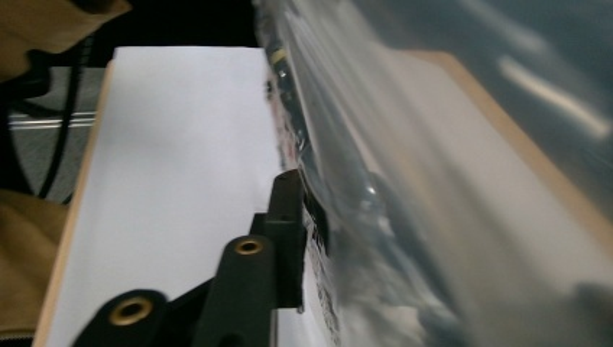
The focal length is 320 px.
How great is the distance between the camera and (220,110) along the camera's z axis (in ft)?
1.28

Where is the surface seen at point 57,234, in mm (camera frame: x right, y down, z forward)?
(-252, 62, 316)

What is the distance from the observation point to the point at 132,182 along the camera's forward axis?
30.9 cm

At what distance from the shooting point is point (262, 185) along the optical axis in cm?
32.7

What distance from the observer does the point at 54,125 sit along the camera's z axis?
1208 mm

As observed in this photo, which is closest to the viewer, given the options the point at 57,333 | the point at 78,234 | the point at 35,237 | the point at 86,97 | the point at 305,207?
the point at 305,207

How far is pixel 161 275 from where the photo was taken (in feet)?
0.84

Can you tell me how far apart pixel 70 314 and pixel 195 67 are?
33.1 centimetres

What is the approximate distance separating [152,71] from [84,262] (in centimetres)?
27.1

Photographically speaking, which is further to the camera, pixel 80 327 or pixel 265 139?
pixel 265 139

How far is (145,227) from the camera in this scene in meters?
0.28

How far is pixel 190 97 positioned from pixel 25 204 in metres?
0.21

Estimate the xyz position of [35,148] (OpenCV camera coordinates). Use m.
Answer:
(-0.980, -0.093, 1.130)

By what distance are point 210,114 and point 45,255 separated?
215mm

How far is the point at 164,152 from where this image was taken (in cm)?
33.8

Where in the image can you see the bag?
[404, 180]

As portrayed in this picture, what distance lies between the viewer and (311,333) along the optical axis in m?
0.24

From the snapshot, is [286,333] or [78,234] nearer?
[286,333]
